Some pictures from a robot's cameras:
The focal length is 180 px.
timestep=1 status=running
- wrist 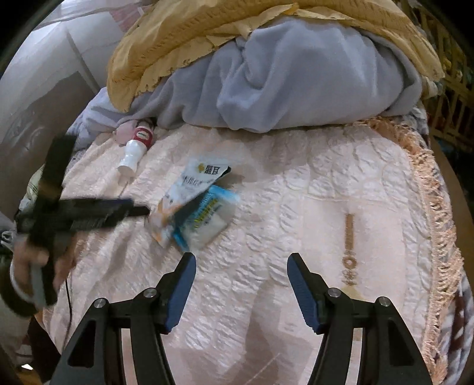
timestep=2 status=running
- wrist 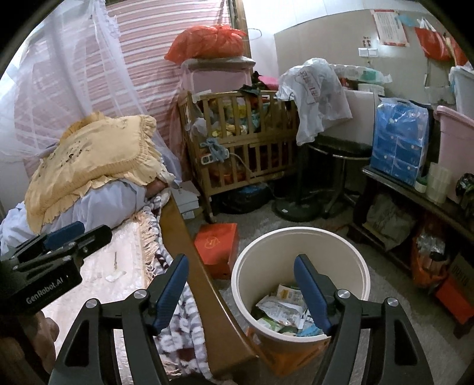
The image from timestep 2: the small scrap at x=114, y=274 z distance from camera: 34 centimetres
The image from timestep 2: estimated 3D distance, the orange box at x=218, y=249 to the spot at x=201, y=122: 67 centimetres
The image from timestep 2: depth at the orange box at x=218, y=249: 87 centimetres
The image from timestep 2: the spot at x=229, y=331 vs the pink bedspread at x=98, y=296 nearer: the spot at x=229, y=331
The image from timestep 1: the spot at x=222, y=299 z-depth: 15 centimetres
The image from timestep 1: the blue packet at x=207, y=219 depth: 19 centimetres
